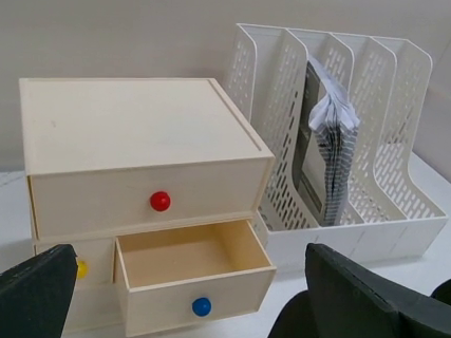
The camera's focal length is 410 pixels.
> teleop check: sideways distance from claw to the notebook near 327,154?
right by 15.9 centimeters
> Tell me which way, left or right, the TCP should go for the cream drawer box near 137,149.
left
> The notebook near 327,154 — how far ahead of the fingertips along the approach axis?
28.7 centimeters
